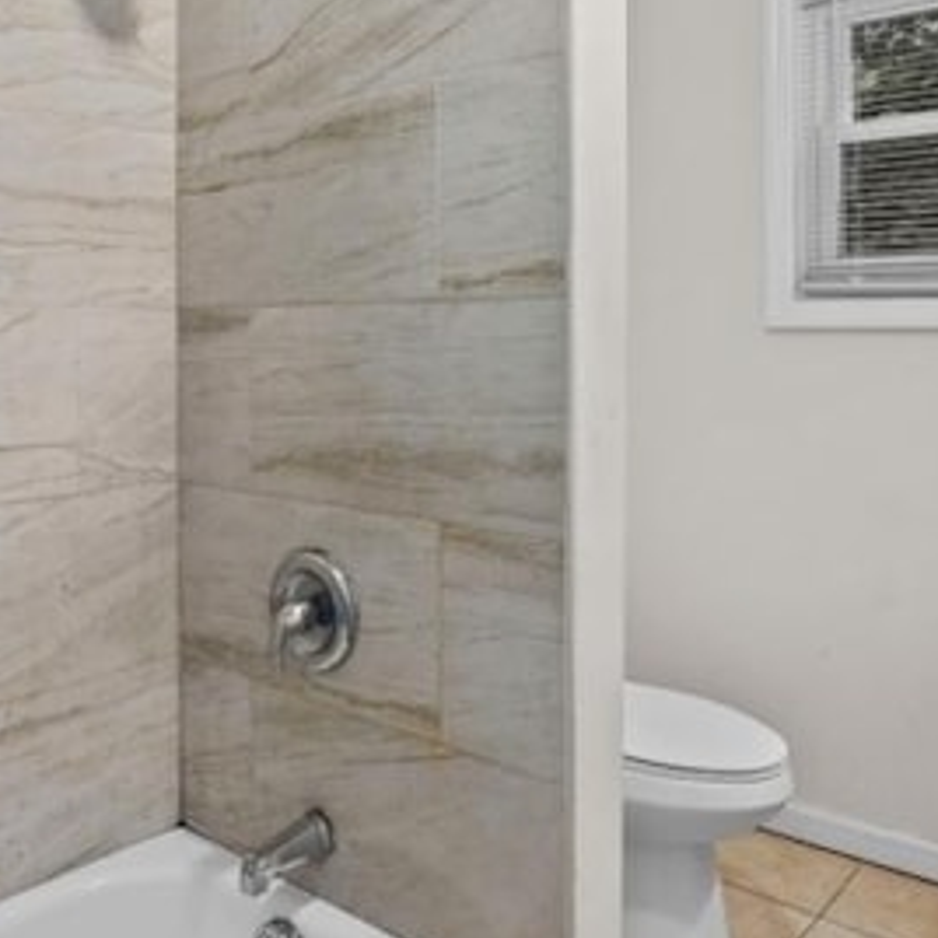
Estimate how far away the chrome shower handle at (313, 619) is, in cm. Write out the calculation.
Edge pixels: (315, 547), (316, 675)
Physical size ≈ 18.2 cm
Size in the image = √((316 − 315)² + (675 − 547)²) = 128 px
Focal length ≈ 990 px
Distance = focal length × physical size / size in the image = 990 × 18.2 / 128 = 140.8 cm
